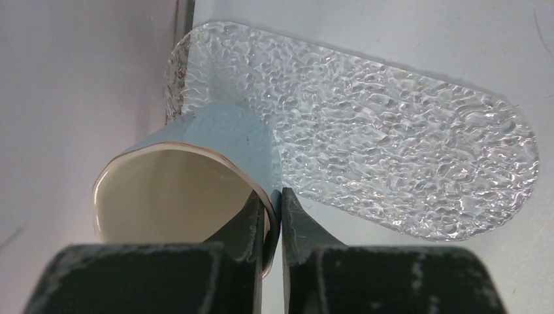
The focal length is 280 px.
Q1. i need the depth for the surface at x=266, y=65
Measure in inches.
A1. around 8.7 inches

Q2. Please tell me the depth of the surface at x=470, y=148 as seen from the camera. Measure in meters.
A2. around 0.199 meters

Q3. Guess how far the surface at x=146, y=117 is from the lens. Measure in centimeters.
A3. around 26.1 centimeters

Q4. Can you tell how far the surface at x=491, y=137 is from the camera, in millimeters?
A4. around 194 millimeters

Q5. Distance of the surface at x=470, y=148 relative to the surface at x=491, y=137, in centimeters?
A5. around 1.5 centimeters

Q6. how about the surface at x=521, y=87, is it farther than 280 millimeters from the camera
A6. no

